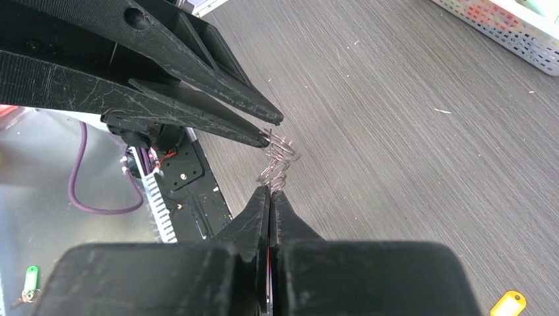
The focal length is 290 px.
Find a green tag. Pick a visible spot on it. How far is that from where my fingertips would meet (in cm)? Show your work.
Where the fingertips would meet: at (270, 196), depth: about 14.9 cm
Green tag: at (31, 274), depth: about 52.1 cm
Ahead = object depth - fingertip depth = 52.1 - 14.9 = 37.2 cm
Right of the fingertips: about -44.8 cm
Down from the fingertips: about 19.1 cm
Distance = sqrt(ahead^2 + right^2 + down^2) = sqrt(37.2^2 + (-44.8)^2 + 19.1^2) = 61.3 cm
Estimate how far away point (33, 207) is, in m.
0.564
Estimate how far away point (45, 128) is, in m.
0.612
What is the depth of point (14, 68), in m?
0.105
